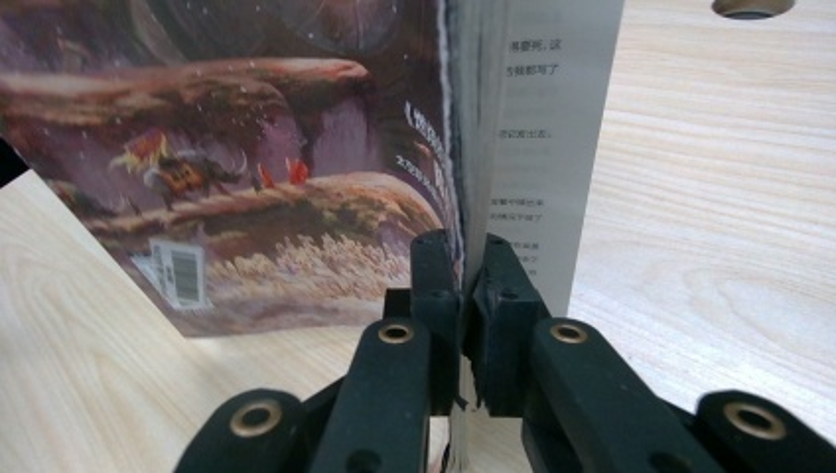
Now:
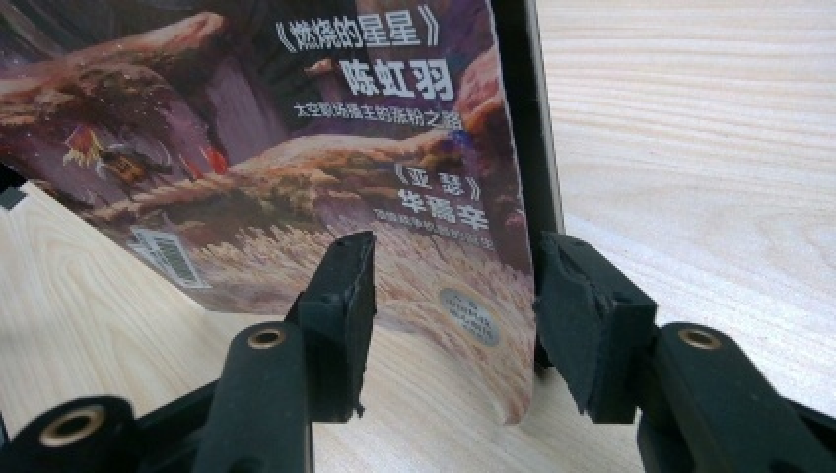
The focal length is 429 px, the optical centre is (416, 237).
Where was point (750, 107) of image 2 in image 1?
[679, 177]
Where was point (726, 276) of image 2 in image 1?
[659, 319]
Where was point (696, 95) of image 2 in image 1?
[639, 163]
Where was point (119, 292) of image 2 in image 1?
[102, 316]
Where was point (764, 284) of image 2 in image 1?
[687, 327]
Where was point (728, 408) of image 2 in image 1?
on the gripper
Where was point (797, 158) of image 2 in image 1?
[713, 223]
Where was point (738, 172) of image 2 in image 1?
[670, 232]
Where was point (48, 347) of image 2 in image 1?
[23, 371]
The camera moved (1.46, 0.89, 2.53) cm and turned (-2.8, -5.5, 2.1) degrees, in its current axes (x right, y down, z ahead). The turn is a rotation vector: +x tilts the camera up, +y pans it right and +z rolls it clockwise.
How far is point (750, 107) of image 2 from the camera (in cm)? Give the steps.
Match in image 1: (679, 177)
Lens distortion: small
Corrected for the turn = (679, 177) rotated by (2.8, 5.5, -2.1) degrees = (739, 139)
Disparity in y = 139 - 107 = 32 px
Pixels from centre = 139 - 237 = -98 px
Depth = (focal length * move down - pixels from centre * move ahead) / disparity = (429 * 0.89 - (-98) * 2.53) / 32 = (381.81 - (-247.94)) / 32 = 629.75 / 32 = 19.7 cm
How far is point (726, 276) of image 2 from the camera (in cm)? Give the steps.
Match in image 1: (659, 319)
Lens distortion: small
Corrected for the turn = (659, 319) rotated by (2.8, 5.5, -2.1) degrees = (717, 292)
Disparity in y = 292 - 276 = 16 px
Pixels from centre = 292 - 237 = 55 px
Depth = (focal length * move down - pixels from centre * move ahead) / disparity = (429 * 0.89 - 55 * 2.53) / 16 = (381.81 - 139.15) / 16 = 242.66 / 16 = 15.2 cm
